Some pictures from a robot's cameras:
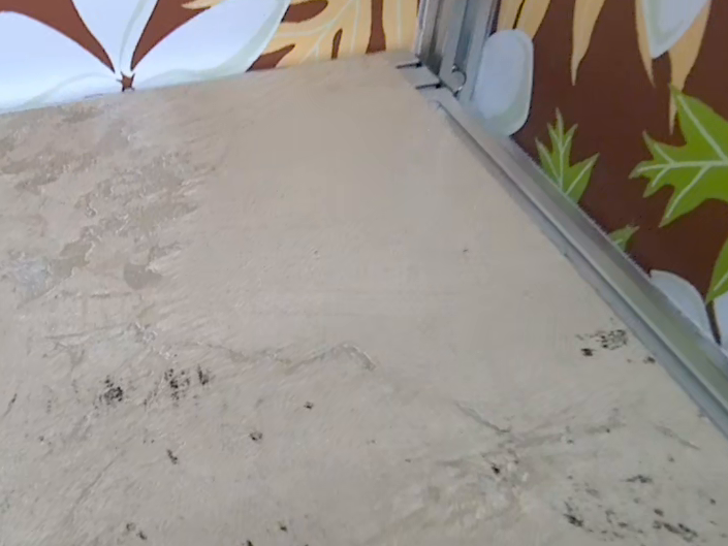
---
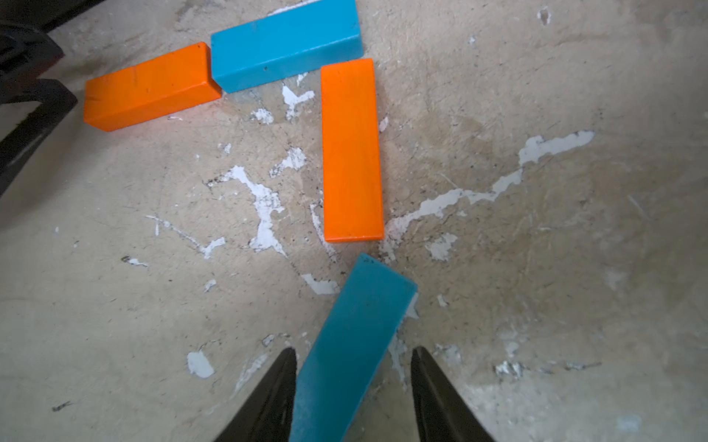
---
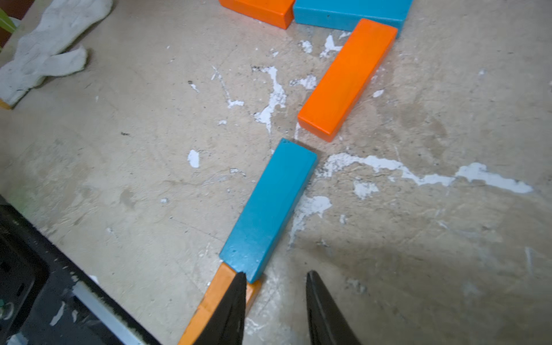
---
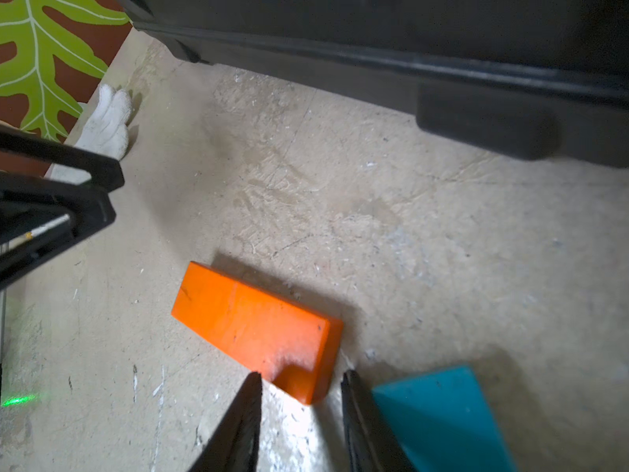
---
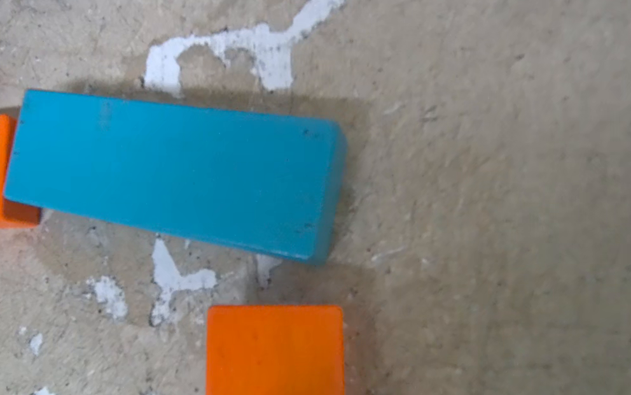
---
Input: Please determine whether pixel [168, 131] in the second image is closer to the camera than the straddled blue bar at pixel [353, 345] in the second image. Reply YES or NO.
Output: NO
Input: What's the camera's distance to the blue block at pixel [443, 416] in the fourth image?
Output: 73 mm
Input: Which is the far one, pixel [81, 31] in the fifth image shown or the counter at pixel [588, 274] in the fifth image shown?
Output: pixel [81, 31] in the fifth image shown
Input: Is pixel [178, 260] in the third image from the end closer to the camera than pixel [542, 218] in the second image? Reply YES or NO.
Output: NO
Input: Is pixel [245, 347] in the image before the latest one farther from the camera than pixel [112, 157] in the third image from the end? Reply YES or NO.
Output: NO
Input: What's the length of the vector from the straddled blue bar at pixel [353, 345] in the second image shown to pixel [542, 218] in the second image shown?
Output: 105 mm
